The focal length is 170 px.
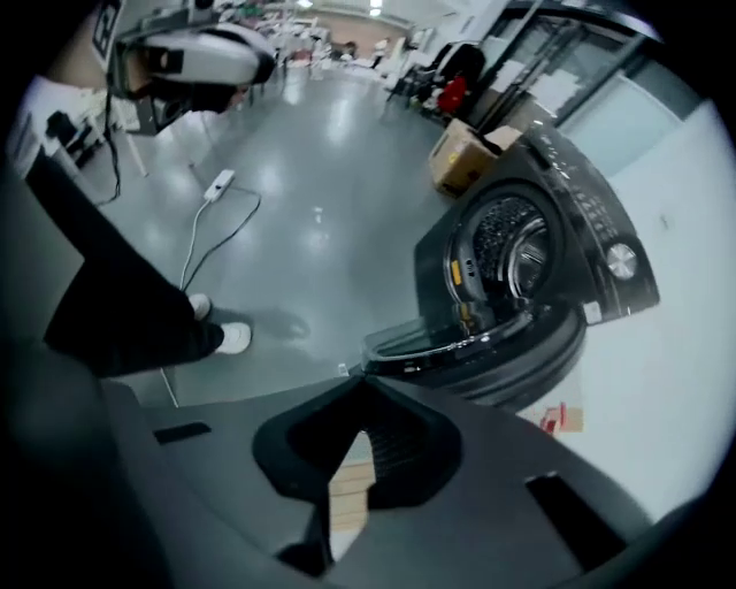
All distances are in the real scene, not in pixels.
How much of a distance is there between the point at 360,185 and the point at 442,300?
902 millimetres

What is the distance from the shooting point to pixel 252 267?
72.8 cm

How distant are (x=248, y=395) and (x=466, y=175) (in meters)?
1.943

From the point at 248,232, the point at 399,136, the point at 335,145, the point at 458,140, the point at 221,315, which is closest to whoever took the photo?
the point at 221,315

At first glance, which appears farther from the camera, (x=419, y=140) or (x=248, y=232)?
(x=419, y=140)

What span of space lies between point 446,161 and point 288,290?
58.31 inches

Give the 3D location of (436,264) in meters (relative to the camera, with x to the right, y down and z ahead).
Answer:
(0.317, -0.135, 0.774)

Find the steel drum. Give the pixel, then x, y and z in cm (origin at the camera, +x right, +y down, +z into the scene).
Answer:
[506, 246], at (78.1, -26.2, 81.8)

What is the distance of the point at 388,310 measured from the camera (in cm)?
84.8

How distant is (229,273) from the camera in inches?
27.15

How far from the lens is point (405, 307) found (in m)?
0.877

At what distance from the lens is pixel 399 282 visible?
0.914 m

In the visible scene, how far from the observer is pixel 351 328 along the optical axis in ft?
2.533

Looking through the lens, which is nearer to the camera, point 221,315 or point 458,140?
point 221,315

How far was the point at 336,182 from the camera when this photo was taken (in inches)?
39.82

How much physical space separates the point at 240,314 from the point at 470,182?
181.6 centimetres

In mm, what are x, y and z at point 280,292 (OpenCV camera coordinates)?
(-395, -1, 734)

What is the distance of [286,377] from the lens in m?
0.636
